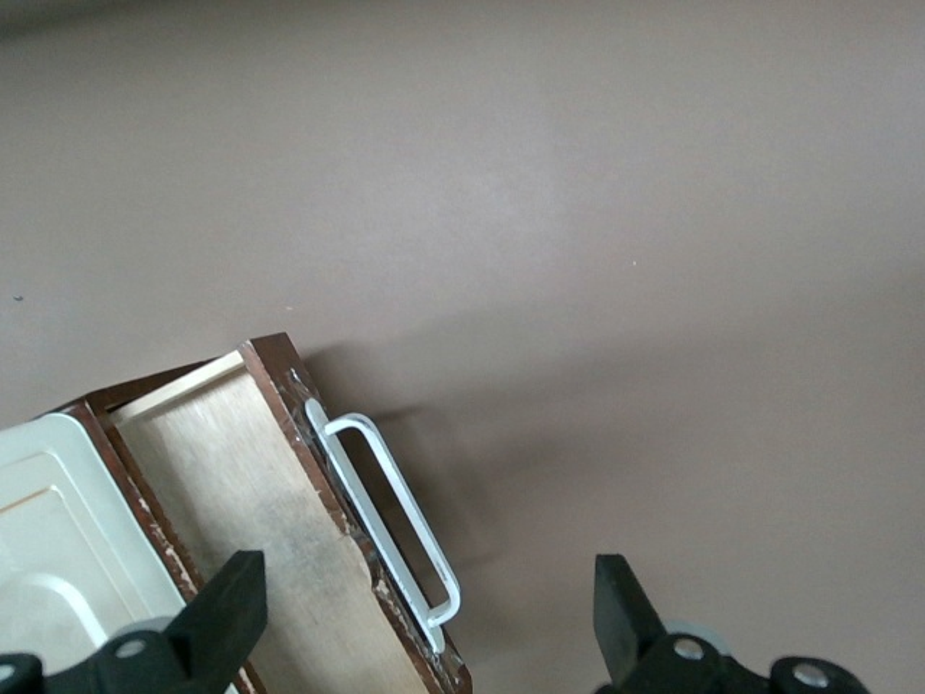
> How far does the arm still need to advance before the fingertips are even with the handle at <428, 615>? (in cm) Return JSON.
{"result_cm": 20.3}
